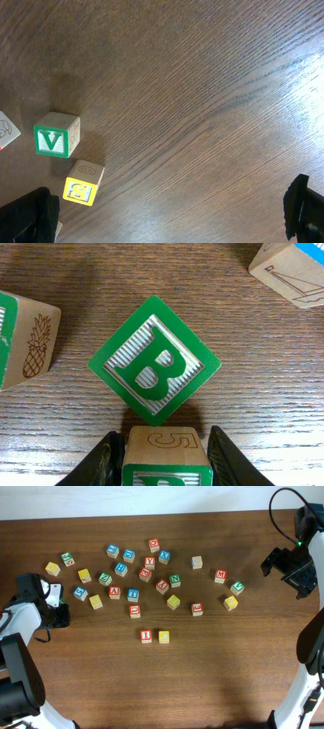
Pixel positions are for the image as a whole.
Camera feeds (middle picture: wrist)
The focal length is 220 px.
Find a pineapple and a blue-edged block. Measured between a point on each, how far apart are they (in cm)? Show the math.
Pineapple: pixel (36, 349), depth ~ 8.1 cm
Blue-edged block: pixel (313, 270), depth ~ 6.7 cm
Gap across the image ~ 9.6 cm
Depth gap = 8.1 - 6.7 = 1.4 cm
Distance = sqrt(gap across the image**2 + depth gap**2) = sqrt(9.6**2 + 1.4**2) = 9.7 cm
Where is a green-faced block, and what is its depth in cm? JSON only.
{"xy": [161, 462], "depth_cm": 7.4}
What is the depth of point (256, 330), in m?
0.097
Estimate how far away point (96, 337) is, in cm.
9.6
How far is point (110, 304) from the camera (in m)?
0.094
